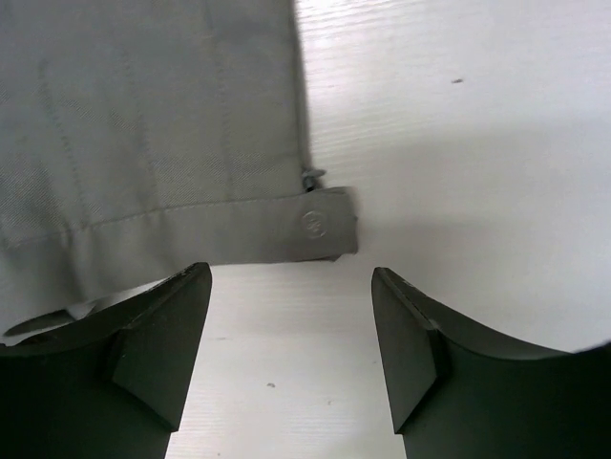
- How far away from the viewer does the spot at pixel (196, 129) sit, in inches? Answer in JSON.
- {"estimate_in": 7.7}
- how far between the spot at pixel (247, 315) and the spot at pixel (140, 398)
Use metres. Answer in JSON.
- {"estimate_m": 0.161}
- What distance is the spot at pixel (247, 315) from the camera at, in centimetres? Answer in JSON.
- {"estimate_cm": 24.8}
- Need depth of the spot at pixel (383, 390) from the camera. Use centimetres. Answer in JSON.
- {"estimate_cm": 25.4}
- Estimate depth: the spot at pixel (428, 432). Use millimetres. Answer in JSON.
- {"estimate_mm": 84}
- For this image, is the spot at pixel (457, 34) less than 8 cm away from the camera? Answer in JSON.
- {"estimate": false}
